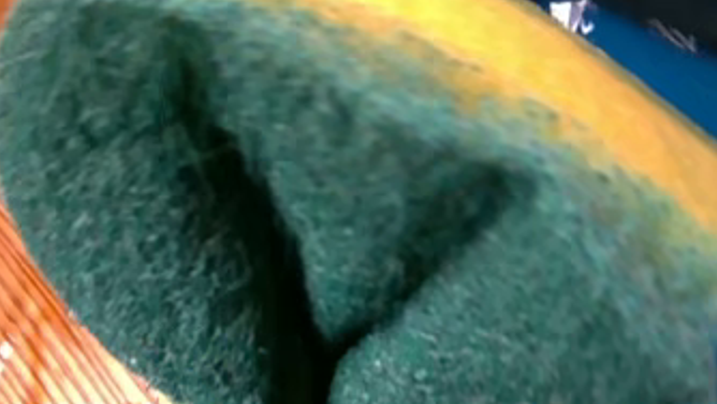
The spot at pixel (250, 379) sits 2.8 inches from the camera.
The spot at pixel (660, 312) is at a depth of 2.4 inches.
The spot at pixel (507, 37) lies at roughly 2.5 inches from the camera.
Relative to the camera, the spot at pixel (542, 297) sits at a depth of 2.5 inches.
